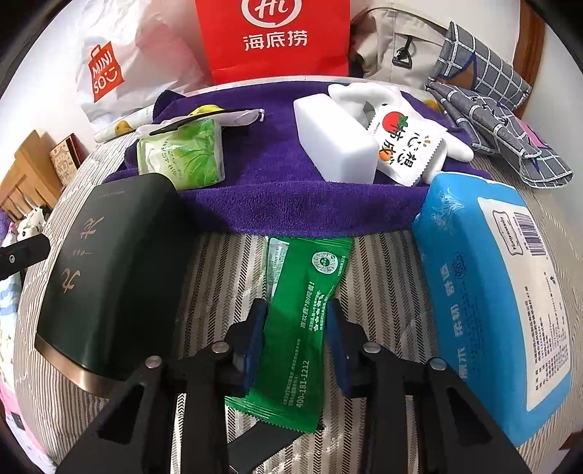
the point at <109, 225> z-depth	0.09 m.
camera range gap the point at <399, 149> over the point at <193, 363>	0.09 m.
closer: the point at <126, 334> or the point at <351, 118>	The point at <126, 334>.
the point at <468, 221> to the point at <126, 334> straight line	0.17 m.
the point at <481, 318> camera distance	0.07 m.
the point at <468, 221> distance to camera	0.09 m.
